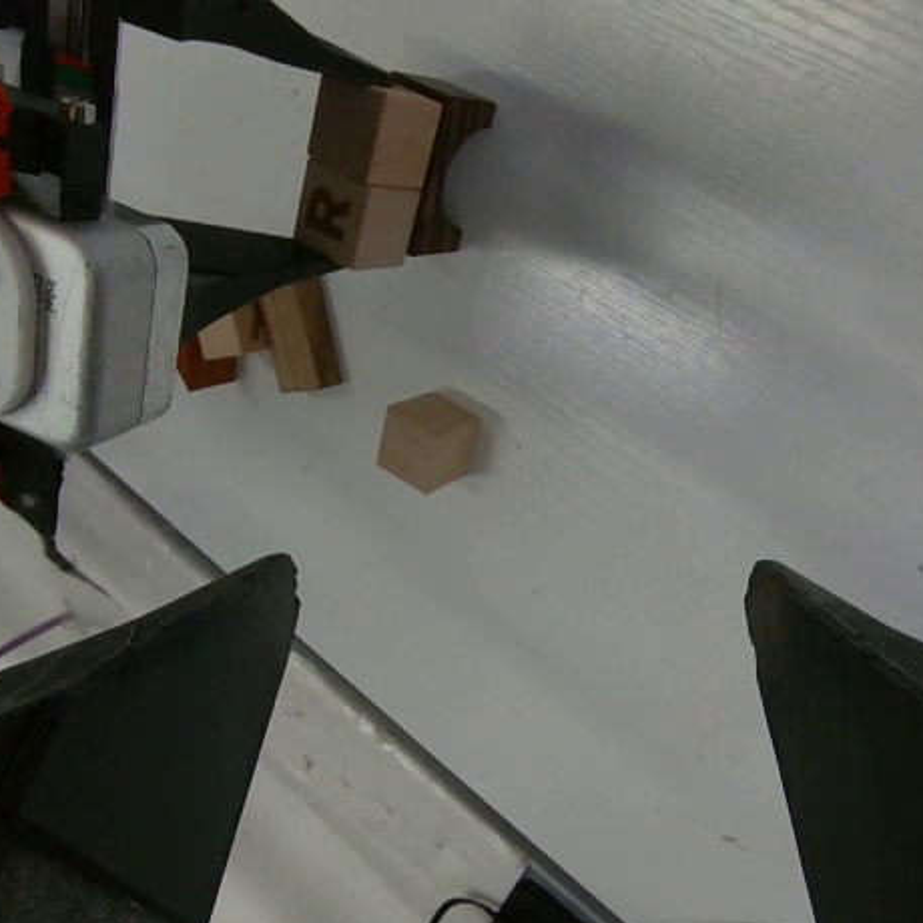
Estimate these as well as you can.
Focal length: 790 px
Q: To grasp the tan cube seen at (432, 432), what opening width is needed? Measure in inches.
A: 1.6 inches
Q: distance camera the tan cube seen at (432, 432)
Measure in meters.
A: 0.326 meters
